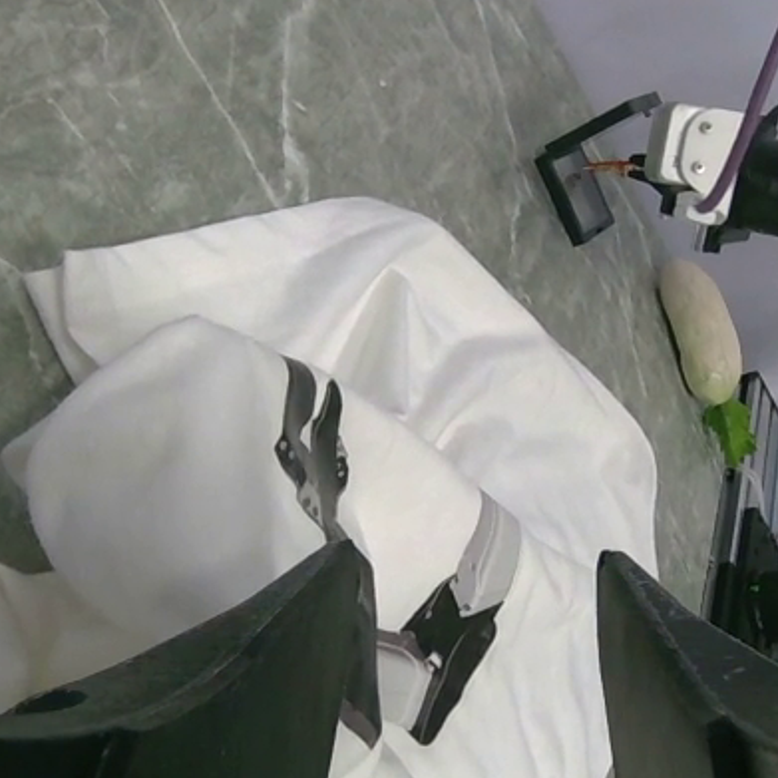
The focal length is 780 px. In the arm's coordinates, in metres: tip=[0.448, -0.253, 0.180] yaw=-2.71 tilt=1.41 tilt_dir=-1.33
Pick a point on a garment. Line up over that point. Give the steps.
Garment: at (166, 506)
Going straight down, the gripper lands at: (97, 664)
Offset right in the image ~ -0.026 m, ignoring height (the point only appears right of the landing spot because of the viewpoint)
Offset up in the image ~ 0.024 m
Image right, in the arm's axes = (cos(yaw), sin(yaw)) = (cos(-2.71), sin(-2.71)) = (-0.908, -0.418)
Image up, in the arm's axes = (-sin(yaw), cos(yaw)) = (0.418, -0.908)
Move = offset right * image right + offset up * image up = -0.026 * (-0.908, -0.418) + 0.024 * (0.418, -0.908) = (0.034, -0.011) m
Goal = tip + move = (0.448, -0.253) + (0.034, -0.011) = (0.482, -0.264) m
Length of the move = sqrt(0.034**2 + (-0.011)**2) = 0.036 m
Lined up to begin with (within 0.02 m)? 0.036 >= 0.02, so no
